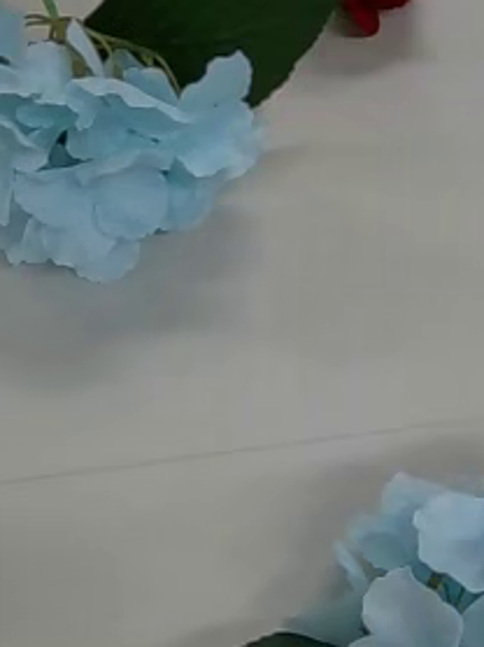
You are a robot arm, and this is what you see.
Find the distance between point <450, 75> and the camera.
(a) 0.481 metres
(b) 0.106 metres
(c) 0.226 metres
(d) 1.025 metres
a

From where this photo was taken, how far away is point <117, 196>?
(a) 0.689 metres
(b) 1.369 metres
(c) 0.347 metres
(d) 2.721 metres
c

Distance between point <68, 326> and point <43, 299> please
0.018 metres

